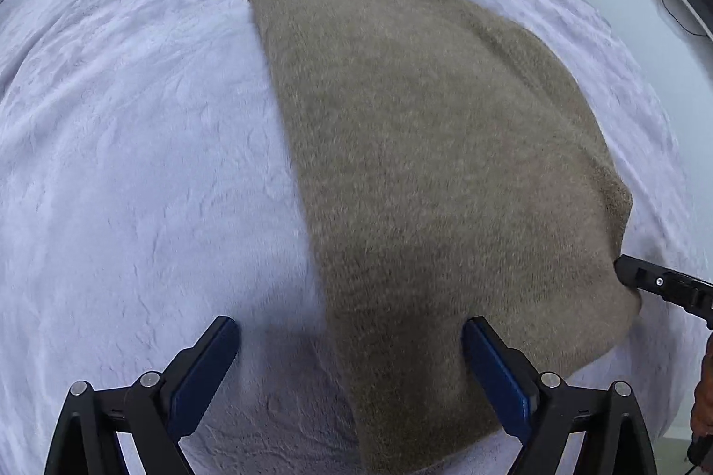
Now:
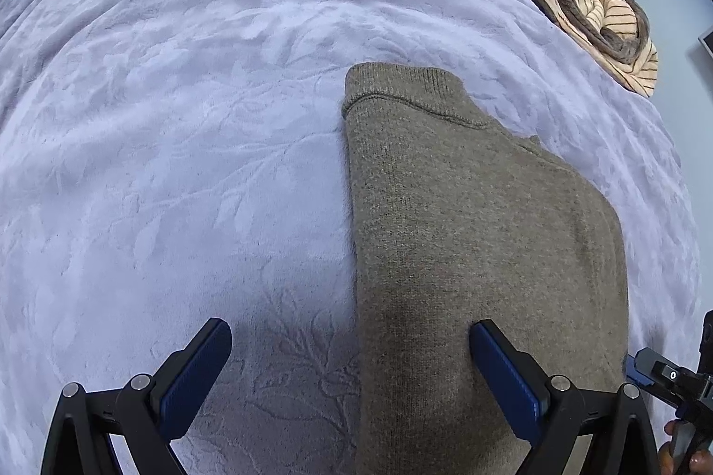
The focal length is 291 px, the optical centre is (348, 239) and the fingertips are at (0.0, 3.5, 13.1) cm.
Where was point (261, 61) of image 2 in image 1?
[185, 2]
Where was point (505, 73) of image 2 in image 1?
out of view
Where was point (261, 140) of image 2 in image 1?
[192, 44]
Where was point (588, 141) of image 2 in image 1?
out of view
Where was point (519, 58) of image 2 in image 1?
out of view
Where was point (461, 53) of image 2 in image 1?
out of view
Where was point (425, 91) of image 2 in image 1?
out of view
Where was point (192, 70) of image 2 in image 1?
[134, 26]
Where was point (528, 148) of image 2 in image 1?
out of view
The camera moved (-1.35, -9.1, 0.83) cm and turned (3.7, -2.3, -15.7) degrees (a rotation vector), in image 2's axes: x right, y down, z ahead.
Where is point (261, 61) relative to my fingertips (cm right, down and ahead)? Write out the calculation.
Match in image 1: (185, 2)
Lens distortion: too large to triangulate
Estimated depth ≈ 15.2 cm
Right of the camera ≈ -5.5 cm
Down from the camera ≈ -11.2 cm
From the fingertips = (right, down, depth) − fingertips = (-5.5, -11.2, 15.2) − (0.0, 3.5, 13.1) = (-5.5, -14.7, 2.1) cm
Between the fingers? no
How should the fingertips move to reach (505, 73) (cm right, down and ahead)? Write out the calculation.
Match in image 1: out of view, so can't triangulate
Estimated depth ≈ 17.1 cm
Right of the camera ≈ 11.9 cm
Down from the camera ≈ -12.7 cm
From the fingertips = (right, down, depth) − fingertips = (11.9, -12.7, 17.1) − (0.0, 3.5, 13.1) = (11.9, -16.2, 4.0) cm
Between the fingers? no
